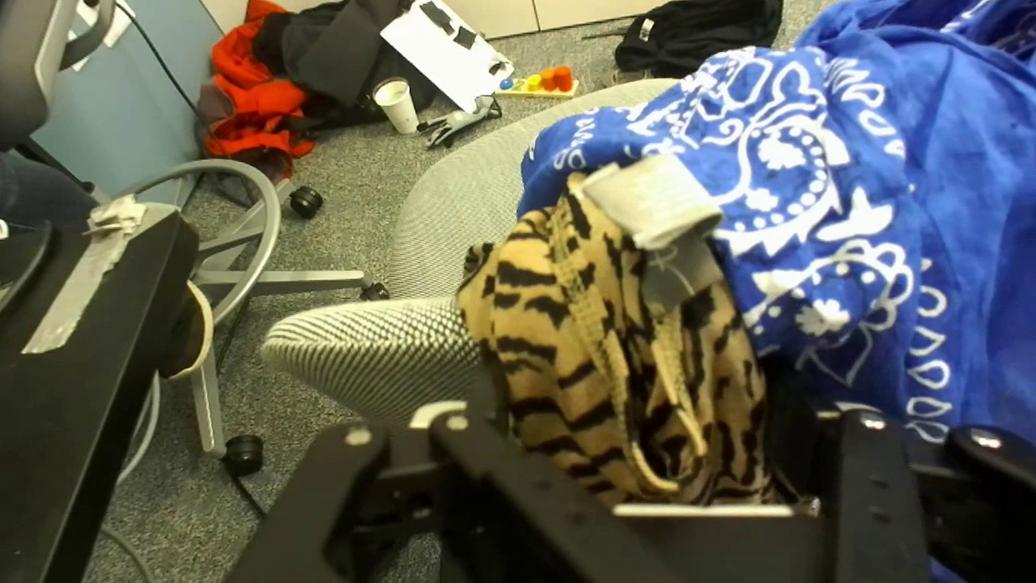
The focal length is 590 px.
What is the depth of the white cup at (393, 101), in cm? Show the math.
Real span ≈ 14.1 cm
Edges: (388, 79), (402, 133)
Apparent span = √((402 - 388)² + (133 - 79)²) = 56 px
Depth = focal length × real span / apparent span = 590 × 14.1 / 56 = 148.6 cm
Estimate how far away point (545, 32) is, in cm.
165.5
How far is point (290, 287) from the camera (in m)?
1.244
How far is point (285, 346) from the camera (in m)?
0.208
